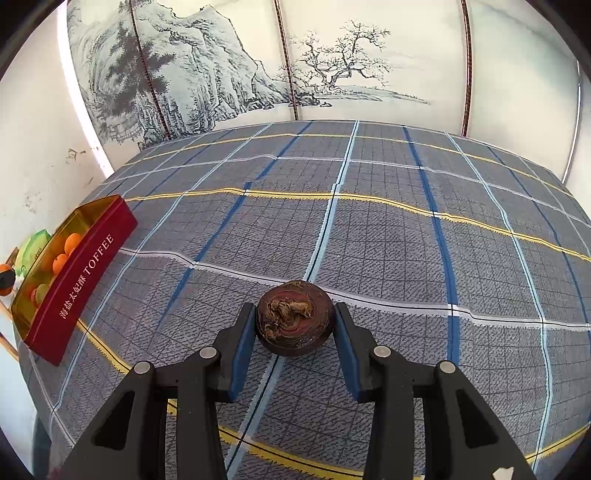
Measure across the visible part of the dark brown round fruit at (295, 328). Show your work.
Real size ≈ 4.0 cm
Edge pixels: (295, 280), (295, 356)
Size in the image = 356 - 280 = 76 px
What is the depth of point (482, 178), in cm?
23.5
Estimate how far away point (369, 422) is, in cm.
9.1
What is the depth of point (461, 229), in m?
0.17
